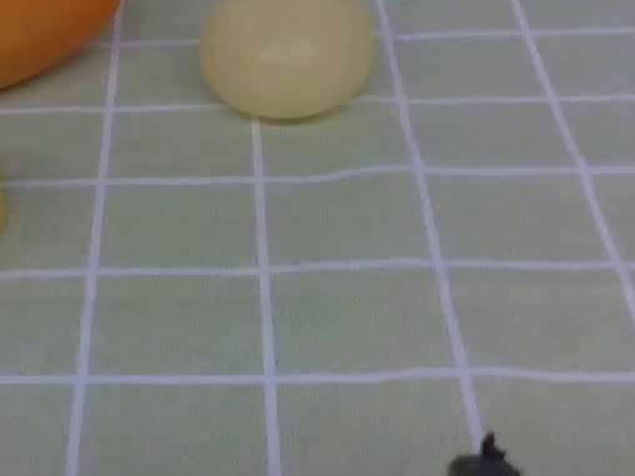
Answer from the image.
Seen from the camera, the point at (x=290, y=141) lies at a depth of 36.3 centimetres.
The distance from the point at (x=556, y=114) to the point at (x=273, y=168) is 9.4 centimetres.
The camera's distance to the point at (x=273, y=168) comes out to 35.3 centimetres.
